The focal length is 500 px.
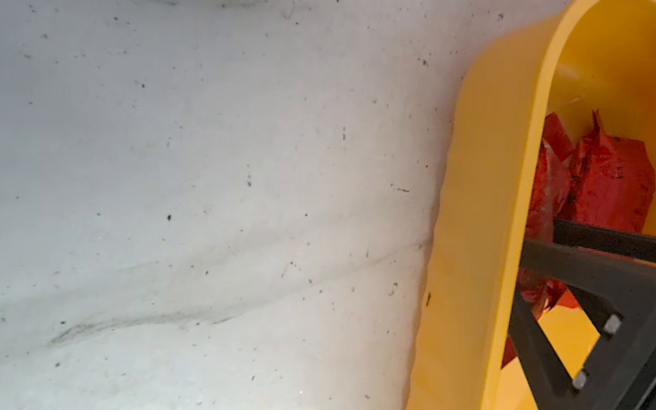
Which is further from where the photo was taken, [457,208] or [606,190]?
[606,190]

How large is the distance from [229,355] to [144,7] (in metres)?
0.109

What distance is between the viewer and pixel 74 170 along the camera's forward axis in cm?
17.1

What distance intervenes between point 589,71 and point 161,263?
0.209m

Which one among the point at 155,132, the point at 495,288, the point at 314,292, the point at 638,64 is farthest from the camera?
the point at 638,64

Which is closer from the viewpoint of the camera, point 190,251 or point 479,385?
point 479,385

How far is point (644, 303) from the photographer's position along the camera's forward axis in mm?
135

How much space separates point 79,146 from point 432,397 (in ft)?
0.460

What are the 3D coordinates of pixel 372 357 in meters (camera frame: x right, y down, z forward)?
(0.020, 0.062, 0.215)

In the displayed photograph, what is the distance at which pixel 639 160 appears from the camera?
24.5 cm

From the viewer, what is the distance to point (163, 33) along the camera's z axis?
17.6 centimetres

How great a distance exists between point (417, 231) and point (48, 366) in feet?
0.432

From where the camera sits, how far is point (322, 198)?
0.200 meters

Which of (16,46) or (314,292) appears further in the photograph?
(314,292)

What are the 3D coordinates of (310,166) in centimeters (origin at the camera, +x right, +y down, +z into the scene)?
(-0.5, -1.3, 19.7)

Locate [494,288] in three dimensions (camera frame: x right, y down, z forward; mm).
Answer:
(54, 26, 158)

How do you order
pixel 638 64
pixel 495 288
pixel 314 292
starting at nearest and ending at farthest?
pixel 495 288 < pixel 314 292 < pixel 638 64

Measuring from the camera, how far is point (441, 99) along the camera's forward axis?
0.215 meters

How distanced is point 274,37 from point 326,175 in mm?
48

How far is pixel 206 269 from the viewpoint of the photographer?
0.188 metres

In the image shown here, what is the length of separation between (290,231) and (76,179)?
0.214ft

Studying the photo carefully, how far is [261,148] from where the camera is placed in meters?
0.190

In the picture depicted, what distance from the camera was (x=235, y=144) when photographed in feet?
0.612
